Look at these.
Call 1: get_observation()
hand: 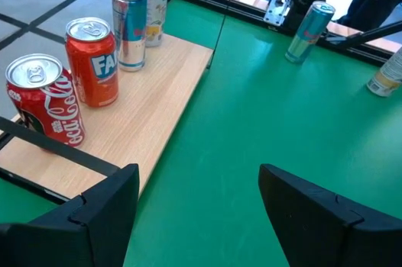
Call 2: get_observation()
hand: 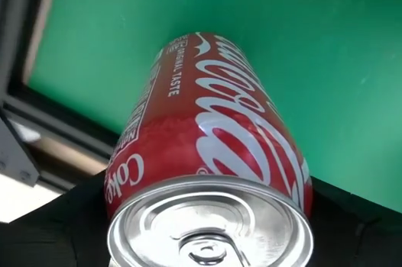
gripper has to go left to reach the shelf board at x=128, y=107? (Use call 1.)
yes
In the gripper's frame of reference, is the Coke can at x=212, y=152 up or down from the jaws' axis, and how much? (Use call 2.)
Should be 26 mm up.
